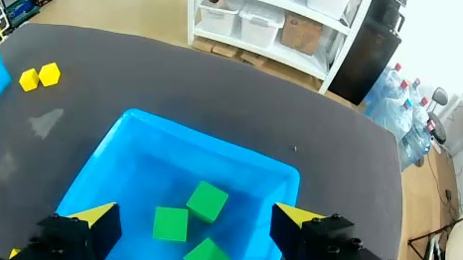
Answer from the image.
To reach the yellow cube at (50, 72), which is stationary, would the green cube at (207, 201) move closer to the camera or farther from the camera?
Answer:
Farther.
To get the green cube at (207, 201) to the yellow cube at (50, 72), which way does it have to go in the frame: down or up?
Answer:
Up.
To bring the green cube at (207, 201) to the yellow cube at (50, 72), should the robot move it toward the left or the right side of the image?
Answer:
Left.
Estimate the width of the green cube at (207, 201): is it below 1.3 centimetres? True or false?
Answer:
False.
